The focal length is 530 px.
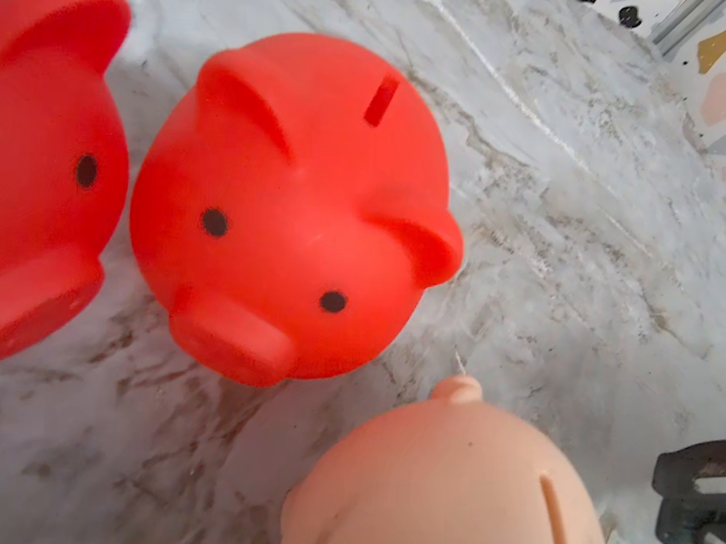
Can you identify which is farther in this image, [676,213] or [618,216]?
[676,213]

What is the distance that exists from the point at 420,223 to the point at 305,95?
0.047m

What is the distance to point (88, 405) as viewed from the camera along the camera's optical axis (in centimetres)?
18.9

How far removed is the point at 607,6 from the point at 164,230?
0.683m

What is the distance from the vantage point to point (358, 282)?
15.4 cm

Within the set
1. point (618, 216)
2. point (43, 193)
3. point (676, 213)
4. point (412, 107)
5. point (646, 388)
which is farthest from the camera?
point (676, 213)

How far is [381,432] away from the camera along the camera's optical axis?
150 millimetres

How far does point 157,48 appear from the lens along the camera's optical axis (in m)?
0.269

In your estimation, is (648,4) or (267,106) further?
(648,4)

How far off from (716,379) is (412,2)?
368mm

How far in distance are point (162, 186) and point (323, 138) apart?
0.047 metres

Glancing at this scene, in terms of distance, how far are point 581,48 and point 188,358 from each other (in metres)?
0.507

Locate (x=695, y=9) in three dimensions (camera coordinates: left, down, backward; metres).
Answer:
(-0.439, -0.324, -0.653)

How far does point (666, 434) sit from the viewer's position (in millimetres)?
329

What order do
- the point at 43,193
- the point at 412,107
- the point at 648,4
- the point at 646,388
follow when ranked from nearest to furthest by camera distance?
the point at 43,193 → the point at 412,107 → the point at 646,388 → the point at 648,4

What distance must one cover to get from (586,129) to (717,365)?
0.731ft

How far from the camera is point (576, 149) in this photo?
43.7 centimetres

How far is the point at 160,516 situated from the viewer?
183 mm

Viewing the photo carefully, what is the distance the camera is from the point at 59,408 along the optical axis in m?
0.185

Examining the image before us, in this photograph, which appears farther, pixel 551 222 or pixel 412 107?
pixel 551 222

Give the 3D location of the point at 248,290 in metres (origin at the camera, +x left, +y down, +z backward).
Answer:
(0.030, 0.005, -0.153)

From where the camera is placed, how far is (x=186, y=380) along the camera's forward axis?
206 mm

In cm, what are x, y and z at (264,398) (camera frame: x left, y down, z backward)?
(3.8, 4.8, -21.7)
